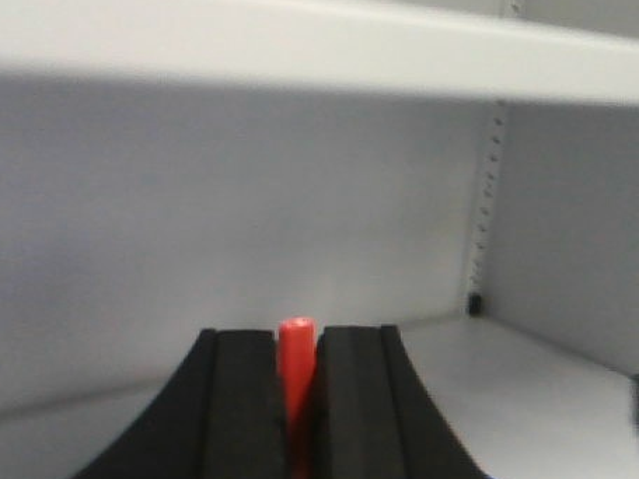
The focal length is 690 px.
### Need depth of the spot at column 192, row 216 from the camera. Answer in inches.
~21.4 inches

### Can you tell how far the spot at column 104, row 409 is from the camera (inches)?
~19.8 inches

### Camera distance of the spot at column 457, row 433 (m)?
~0.526 metres

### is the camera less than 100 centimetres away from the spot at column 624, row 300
Yes

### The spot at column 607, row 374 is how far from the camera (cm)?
~65.6 centimetres

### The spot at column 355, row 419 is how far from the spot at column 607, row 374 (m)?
~0.617 metres

